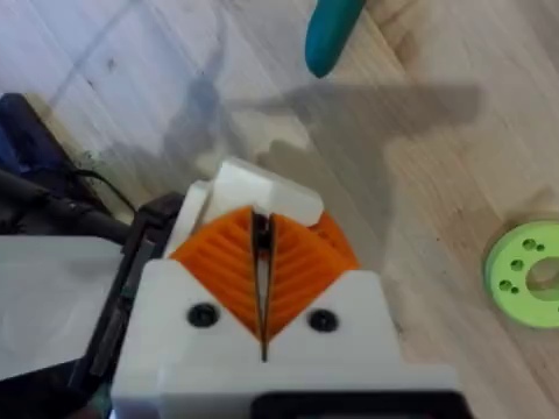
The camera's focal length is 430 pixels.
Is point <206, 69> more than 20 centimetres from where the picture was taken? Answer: yes
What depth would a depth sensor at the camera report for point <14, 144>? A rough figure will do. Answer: 37 centimetres
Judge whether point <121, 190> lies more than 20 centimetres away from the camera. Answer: yes
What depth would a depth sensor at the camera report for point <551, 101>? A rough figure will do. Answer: 34 centimetres
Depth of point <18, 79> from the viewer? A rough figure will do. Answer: 38 centimetres
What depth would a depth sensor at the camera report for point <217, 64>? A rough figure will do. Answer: 36 centimetres
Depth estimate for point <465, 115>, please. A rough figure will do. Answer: 35 centimetres
